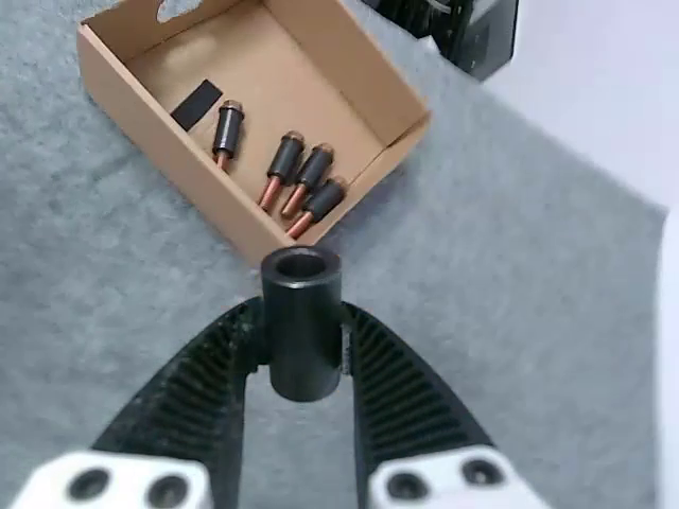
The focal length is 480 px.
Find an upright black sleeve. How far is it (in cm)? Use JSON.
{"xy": [305, 319], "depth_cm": 11.9}
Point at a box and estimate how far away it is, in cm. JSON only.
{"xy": [139, 118], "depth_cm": 31.1}
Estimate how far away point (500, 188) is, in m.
0.506
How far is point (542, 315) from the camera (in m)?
0.485
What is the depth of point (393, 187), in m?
0.451
